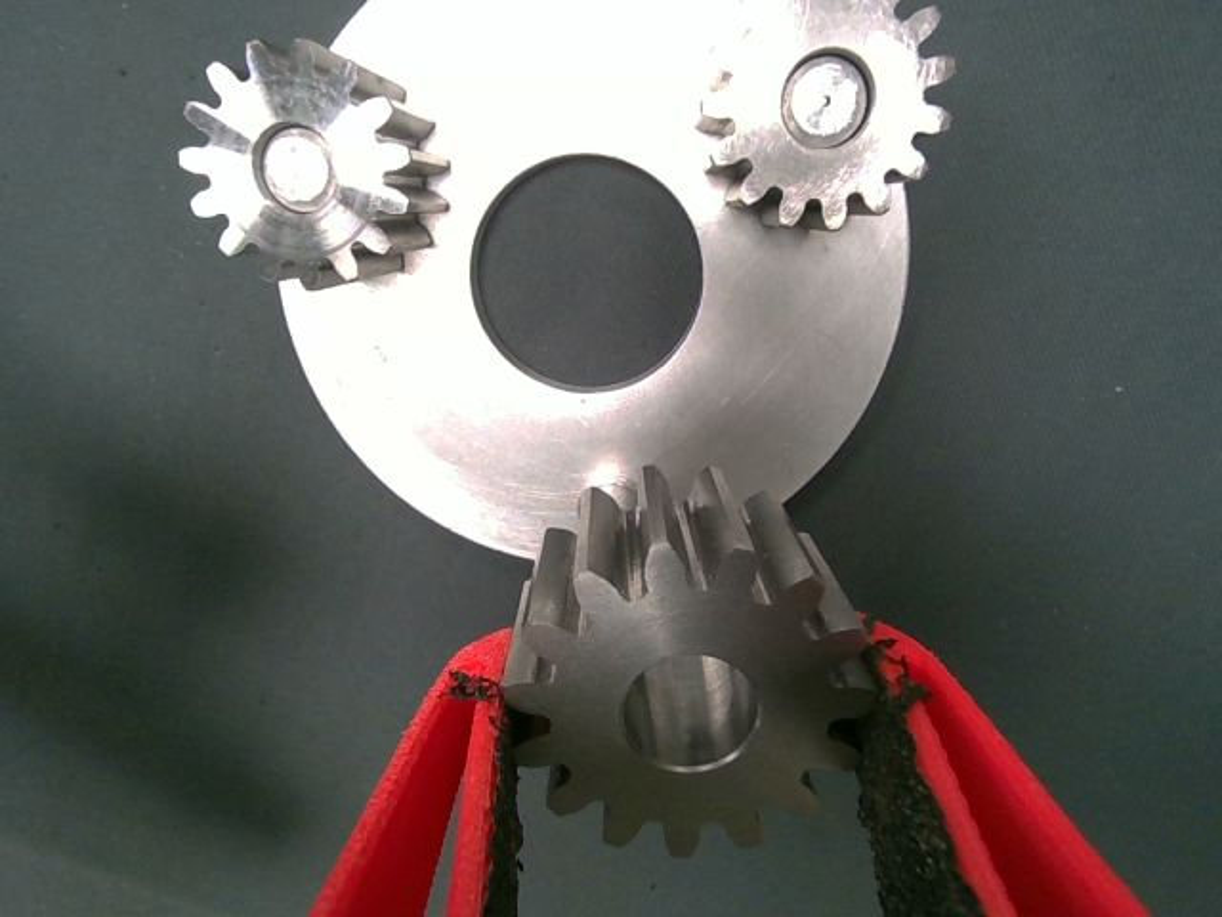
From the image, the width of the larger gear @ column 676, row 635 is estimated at 3.9 centimeters.
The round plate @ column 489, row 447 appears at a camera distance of 17.3 centimeters.
